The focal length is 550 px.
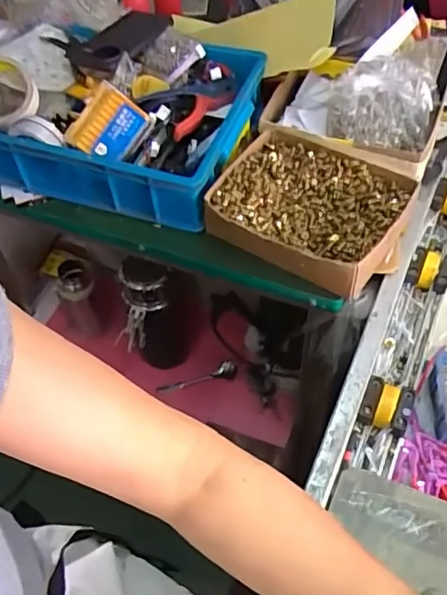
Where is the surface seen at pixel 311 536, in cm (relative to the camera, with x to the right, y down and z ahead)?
(5.6, 15.2, 34.0)

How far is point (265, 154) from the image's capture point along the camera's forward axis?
721mm

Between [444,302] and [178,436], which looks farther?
[444,302]

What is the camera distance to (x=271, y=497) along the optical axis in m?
0.35

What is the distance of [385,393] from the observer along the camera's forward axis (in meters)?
0.58

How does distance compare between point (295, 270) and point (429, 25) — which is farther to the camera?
point (429, 25)

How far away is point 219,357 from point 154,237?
1.153ft

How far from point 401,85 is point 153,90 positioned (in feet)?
1.07

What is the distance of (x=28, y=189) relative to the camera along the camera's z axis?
2.483 ft

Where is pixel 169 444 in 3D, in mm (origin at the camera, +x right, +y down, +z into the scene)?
(-34, 93, 343)

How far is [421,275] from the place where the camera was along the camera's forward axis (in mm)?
696

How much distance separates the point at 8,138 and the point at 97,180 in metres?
0.12

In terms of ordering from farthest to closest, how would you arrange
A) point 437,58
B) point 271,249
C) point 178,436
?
point 437,58 > point 271,249 > point 178,436

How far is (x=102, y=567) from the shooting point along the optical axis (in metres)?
0.52

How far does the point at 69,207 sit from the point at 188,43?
288 mm

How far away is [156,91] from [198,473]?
56.5 cm

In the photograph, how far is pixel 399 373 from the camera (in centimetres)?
61.8

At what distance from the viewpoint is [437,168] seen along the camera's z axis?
770mm

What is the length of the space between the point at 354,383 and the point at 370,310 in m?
0.11

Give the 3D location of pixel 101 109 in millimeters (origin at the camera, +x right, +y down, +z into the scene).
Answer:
(-151, -231, 708)

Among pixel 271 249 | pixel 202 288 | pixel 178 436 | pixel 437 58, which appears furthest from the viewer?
pixel 202 288

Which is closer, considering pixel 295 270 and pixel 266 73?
pixel 295 270

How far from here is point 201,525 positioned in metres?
0.35
